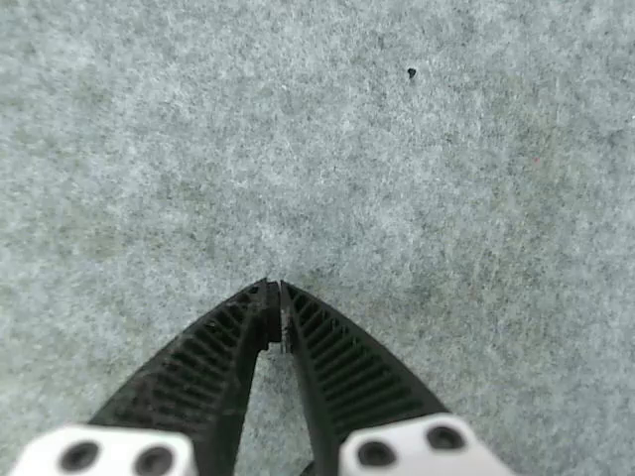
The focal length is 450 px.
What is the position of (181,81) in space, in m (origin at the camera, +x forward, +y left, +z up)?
(0.146, 0.042, 0.048)

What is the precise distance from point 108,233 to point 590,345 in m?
0.163

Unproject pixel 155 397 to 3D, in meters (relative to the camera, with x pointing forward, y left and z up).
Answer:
(0.089, 0.031, -0.033)

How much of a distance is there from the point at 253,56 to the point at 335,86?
0.029m

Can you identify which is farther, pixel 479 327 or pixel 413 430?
pixel 479 327

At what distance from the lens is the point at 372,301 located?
14.8 cm

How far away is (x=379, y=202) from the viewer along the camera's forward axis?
0.490 feet

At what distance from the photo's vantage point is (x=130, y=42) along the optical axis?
14.5cm

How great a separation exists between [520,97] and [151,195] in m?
0.127

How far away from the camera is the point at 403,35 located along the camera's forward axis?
0.151 meters

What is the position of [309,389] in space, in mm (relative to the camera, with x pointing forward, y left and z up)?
(98, 1, -34)

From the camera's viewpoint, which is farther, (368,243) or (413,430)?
(368,243)

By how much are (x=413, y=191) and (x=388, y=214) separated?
1.1cm

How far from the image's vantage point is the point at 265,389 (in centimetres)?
14.6

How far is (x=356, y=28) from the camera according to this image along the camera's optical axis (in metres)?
0.150

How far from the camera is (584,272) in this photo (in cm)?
15.3

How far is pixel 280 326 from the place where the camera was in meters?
0.126

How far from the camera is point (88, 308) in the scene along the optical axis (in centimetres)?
14.1

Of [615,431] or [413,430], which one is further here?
[615,431]

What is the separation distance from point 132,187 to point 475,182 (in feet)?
0.369

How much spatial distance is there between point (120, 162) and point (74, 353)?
6.1 cm
